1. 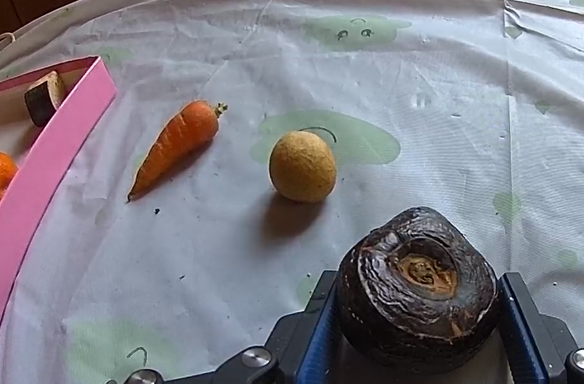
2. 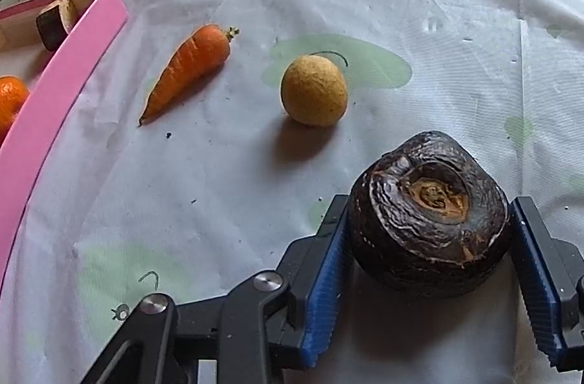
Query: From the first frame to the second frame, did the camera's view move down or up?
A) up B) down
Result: B
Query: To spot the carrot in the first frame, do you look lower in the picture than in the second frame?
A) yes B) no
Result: A
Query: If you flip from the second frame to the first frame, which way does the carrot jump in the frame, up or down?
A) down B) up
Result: A
